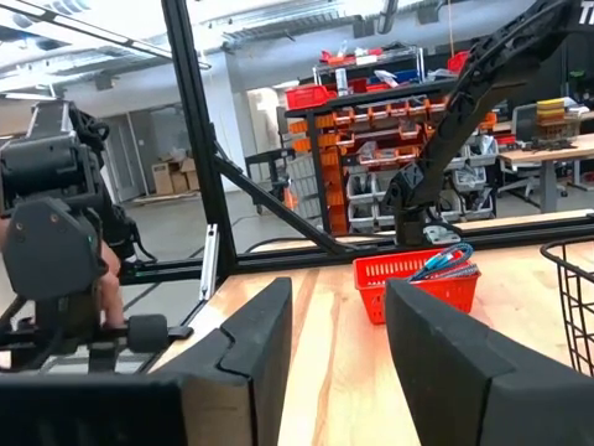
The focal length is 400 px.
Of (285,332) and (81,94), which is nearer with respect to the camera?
(285,332)

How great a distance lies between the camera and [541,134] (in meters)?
2.234

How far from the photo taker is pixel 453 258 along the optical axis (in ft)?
1.653

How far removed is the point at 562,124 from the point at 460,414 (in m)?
2.605

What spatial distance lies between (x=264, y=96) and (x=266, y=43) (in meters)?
0.584

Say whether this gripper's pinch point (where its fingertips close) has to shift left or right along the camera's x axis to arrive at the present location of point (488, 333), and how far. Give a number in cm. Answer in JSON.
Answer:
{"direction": "right", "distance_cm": 2.3}

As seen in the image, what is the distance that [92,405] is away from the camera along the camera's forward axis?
0.036 metres

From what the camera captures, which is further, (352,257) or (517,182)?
(517,182)

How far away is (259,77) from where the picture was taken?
15.511ft

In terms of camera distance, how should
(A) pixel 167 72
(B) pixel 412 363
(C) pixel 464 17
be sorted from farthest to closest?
1. (A) pixel 167 72
2. (C) pixel 464 17
3. (B) pixel 412 363

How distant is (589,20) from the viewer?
37.6 centimetres

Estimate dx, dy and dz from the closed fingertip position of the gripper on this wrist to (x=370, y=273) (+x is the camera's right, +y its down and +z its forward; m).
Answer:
(0.096, 0.054, 0.477)

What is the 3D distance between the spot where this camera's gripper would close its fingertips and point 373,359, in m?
0.366

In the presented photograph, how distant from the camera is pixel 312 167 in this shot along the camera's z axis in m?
2.633

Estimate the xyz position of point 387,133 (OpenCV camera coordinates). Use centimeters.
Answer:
(55.5, -54.7, 245.7)

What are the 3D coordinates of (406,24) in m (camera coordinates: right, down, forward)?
(1.148, -2.082, 4.206)

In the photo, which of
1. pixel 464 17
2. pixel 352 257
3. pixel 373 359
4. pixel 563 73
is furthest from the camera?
pixel 464 17

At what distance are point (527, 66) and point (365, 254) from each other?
1.261ft

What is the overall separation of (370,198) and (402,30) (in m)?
2.642

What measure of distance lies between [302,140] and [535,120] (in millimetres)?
1370

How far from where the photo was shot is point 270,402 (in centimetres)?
7.2

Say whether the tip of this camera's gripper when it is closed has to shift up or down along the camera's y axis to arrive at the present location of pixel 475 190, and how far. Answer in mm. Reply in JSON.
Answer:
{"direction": "up", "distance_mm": 184}

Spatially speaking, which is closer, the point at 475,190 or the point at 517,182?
the point at 475,190

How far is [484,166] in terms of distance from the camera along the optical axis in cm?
201.6

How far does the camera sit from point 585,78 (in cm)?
326.3

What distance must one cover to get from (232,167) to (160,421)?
712 mm

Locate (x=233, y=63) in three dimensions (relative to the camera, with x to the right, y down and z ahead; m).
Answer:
(-0.744, -1.855, 4.707)
